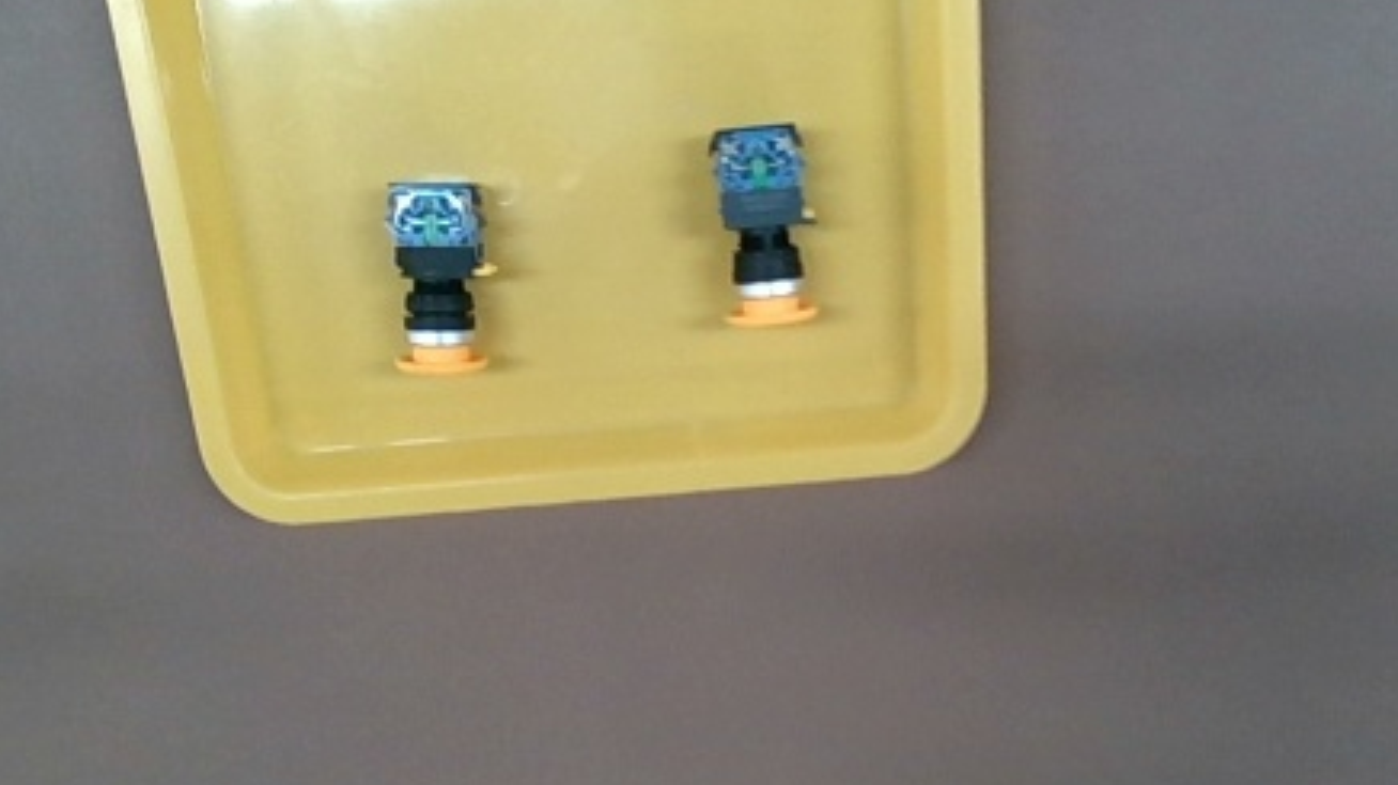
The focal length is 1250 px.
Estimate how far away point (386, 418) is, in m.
0.556
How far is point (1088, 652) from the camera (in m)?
0.586
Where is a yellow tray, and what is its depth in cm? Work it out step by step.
Position in the image: (511, 8)
Edges: (150, 195), (980, 124)
Span in pixels = sqrt((980 - 150)^2 + (195 - 124)^2) = 833 px
Real span ≈ 33.8 cm
Depth = focal length * real span / span in pixels = 1250 * 33.8 / 833 = 50.7 cm
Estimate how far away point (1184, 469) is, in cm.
56.0
